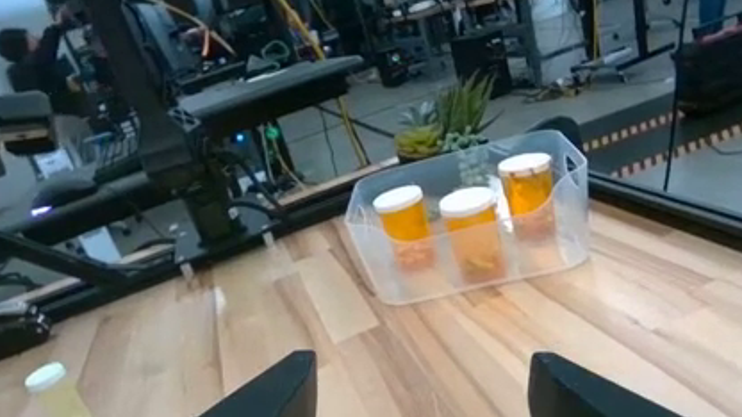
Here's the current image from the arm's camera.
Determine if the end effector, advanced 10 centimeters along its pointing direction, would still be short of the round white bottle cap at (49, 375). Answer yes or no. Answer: Yes
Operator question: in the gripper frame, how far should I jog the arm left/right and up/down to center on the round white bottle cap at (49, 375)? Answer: 25.2 centimeters left, 16.3 centimeters down
